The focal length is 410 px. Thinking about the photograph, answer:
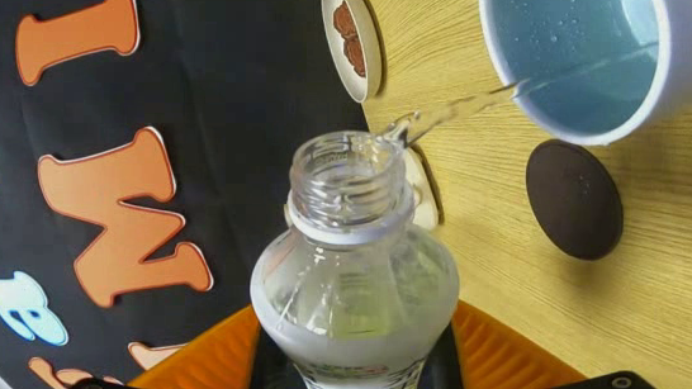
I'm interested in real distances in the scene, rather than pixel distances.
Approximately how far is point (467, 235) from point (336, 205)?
0.46m

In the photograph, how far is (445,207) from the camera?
0.55m

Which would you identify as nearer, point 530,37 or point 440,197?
point 530,37

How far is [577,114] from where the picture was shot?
146 mm

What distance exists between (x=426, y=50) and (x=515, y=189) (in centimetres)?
19.7

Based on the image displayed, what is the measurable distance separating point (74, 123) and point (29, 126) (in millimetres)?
123

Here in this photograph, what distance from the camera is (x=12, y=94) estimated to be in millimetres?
663

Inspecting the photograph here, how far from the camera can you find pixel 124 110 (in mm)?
710

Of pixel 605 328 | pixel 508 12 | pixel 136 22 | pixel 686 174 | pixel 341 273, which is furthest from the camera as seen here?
pixel 136 22

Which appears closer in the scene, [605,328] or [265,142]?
[605,328]

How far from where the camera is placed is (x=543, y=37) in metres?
0.15

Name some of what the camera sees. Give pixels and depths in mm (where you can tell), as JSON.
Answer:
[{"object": "bottle", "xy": [355, 290], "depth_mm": 105}, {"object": "thin clear stream", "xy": [455, 110]}, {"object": "cup", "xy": [626, 18], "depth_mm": 155}, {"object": "dark round coaster", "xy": [574, 198], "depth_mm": 299}]

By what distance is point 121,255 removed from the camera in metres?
0.75

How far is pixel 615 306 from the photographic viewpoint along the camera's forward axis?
0.969 feet

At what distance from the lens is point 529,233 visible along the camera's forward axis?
39.0 cm

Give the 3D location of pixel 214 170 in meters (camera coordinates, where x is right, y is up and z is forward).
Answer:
(-0.246, 0.046, 0.754)

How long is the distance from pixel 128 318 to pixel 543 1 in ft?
3.06

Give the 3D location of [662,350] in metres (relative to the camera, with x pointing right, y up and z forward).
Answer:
(0.255, -0.165, 0.246)
